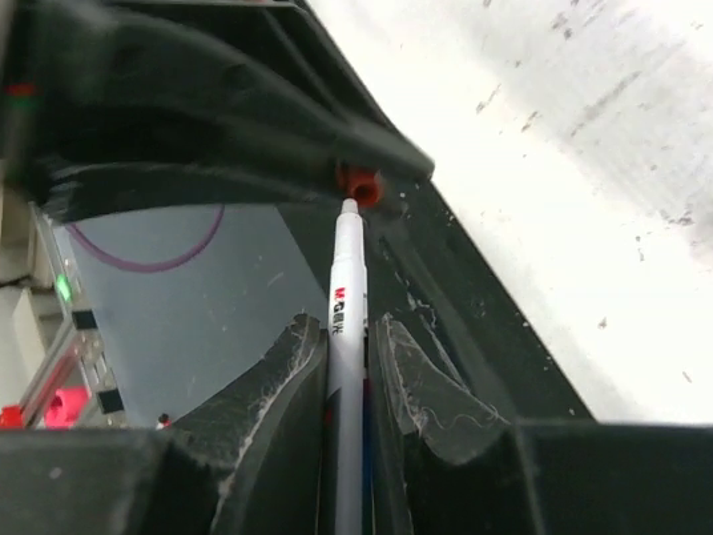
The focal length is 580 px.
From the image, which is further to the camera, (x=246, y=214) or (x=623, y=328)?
(x=246, y=214)

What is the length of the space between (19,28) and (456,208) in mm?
298

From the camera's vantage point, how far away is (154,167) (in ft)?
0.533

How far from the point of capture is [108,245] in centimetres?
73.8

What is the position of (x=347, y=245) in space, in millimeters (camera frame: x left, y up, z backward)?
(2, 6, -153)

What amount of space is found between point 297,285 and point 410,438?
431 millimetres

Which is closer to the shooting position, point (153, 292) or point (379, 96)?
point (379, 96)

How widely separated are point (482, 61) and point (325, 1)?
16.8 cm

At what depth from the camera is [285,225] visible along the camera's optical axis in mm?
506

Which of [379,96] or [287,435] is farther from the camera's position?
[379,96]

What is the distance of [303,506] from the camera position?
0.086 metres

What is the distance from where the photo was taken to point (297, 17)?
0.201 metres

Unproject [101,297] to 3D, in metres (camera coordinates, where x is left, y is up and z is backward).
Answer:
(0.333, -0.039, -0.754)

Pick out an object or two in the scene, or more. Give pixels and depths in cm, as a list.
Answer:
- white marker pen [345, 269]: 14.4 cm

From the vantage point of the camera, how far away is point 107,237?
29.20 inches

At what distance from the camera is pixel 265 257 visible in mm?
528

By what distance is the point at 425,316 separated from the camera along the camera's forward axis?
40.9 centimetres

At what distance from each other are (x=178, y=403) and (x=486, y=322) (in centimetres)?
39.0
